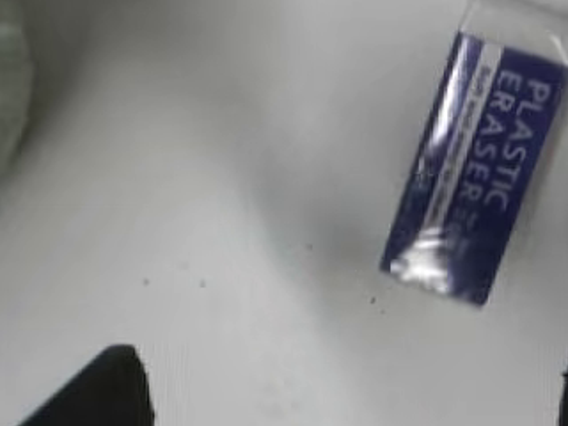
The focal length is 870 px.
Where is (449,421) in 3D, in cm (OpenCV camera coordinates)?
(3.0, 3.8, 15.8)

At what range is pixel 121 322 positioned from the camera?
166 mm

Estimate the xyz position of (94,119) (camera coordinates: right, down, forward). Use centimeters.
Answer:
(-3.3, -1.6, 15.7)

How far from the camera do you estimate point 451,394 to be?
6.15 inches

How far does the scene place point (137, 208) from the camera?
15.9cm

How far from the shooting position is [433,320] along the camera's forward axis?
0.503ft

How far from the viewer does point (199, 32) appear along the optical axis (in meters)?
0.15

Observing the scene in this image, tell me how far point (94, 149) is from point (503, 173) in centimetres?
7.2

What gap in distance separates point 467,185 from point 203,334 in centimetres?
5.8

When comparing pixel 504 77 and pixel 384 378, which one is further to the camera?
pixel 384 378

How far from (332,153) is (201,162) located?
0.02 m

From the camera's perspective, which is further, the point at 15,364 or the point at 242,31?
the point at 15,364

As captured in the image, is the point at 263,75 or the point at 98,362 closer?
the point at 98,362

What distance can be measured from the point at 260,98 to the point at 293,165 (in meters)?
0.01

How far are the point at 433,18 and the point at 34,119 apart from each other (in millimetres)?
72

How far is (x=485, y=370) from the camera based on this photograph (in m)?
0.15

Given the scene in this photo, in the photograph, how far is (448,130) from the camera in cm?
13.5

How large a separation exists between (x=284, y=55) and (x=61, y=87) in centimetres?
4.0

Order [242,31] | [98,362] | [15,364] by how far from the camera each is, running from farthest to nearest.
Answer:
[15,364] → [242,31] → [98,362]

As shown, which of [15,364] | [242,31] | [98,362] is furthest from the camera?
[15,364]

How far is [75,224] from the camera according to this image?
6.40 inches

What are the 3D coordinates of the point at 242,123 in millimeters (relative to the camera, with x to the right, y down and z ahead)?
(-7, -15, 152)

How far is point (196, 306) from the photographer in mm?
162
